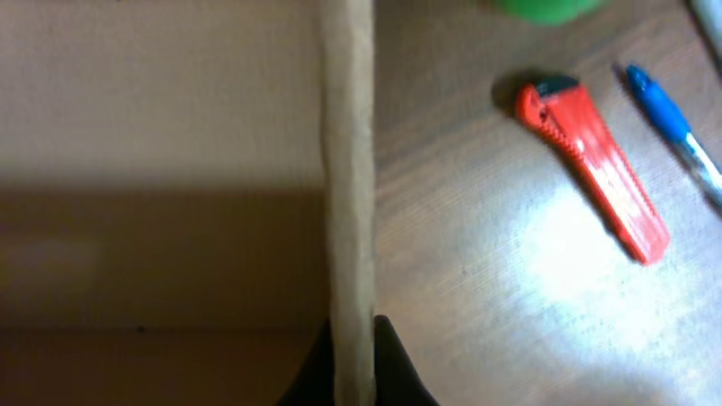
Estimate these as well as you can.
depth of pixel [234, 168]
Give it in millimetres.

134 millimetres

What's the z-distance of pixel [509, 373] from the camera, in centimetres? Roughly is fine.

24 centimetres

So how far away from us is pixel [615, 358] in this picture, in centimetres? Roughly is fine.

25 centimetres

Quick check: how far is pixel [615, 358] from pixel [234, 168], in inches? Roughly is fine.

11 inches

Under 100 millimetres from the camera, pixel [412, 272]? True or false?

false

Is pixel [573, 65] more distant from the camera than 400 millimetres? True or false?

false

